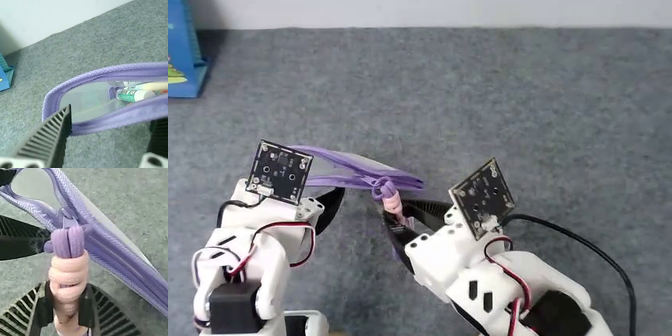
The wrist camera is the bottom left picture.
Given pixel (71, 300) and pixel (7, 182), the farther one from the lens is pixel (7, 182).
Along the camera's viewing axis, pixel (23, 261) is 386 millimeters out.
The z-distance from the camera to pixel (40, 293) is 117 millimeters.
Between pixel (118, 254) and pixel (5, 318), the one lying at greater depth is pixel (118, 254).
